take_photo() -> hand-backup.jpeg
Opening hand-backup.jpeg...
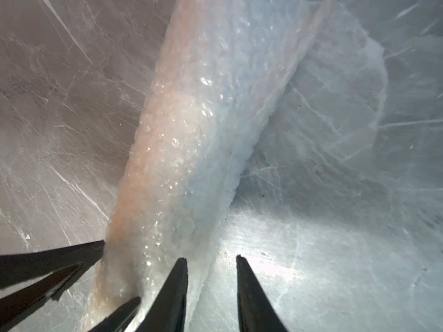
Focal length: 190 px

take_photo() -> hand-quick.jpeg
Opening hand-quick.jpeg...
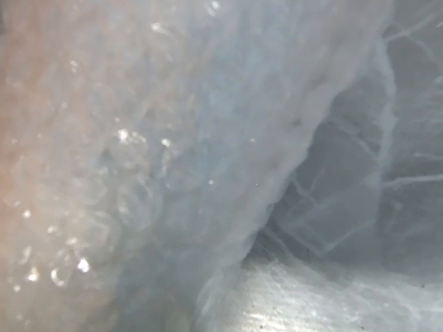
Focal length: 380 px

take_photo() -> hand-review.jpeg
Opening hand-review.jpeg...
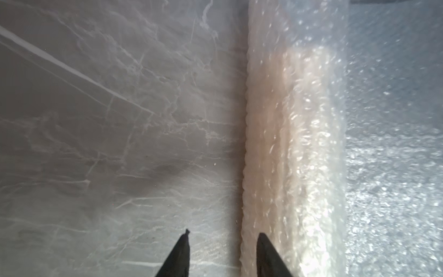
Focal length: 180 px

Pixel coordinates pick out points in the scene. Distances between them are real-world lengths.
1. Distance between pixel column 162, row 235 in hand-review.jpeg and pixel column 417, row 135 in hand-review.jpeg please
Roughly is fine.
11 in
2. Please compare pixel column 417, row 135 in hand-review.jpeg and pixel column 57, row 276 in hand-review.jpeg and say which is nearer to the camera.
Pixel column 57, row 276 in hand-review.jpeg
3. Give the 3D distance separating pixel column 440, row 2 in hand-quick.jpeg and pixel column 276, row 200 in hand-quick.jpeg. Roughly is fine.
3 in
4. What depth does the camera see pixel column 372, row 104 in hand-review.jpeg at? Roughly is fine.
7 in
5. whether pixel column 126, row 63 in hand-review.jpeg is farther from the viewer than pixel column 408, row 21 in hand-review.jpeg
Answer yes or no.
No
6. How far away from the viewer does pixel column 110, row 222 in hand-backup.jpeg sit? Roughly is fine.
5 in
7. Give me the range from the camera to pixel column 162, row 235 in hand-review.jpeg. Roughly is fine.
6 in
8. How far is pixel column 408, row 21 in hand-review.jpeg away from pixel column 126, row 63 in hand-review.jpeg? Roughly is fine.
11 in
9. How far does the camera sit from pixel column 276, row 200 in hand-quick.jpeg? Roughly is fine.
5 in
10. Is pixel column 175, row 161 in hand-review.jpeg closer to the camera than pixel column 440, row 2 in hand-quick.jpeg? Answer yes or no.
No
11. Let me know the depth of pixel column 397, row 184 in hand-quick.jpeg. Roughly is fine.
5 in
